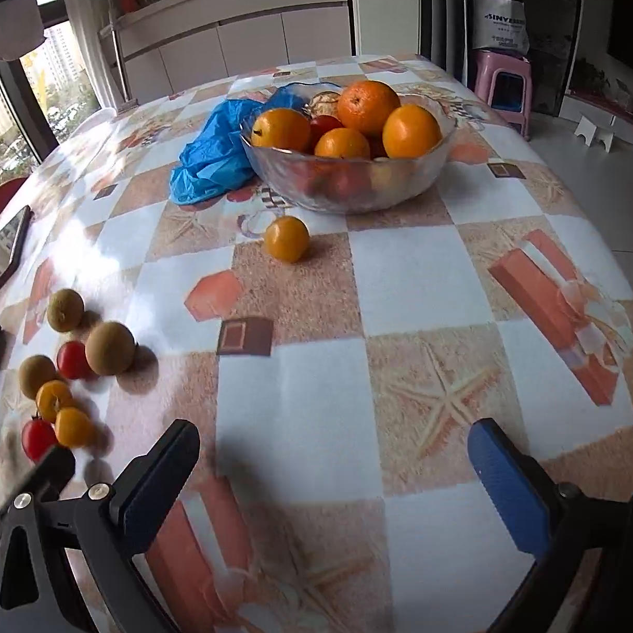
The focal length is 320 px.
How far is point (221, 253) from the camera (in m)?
0.168
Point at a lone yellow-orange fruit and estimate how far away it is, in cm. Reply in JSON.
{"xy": [287, 238], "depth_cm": 14.8}
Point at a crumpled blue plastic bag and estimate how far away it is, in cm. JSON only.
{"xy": [216, 153], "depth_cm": 18.2}
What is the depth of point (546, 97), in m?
1.250
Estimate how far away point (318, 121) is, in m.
0.171
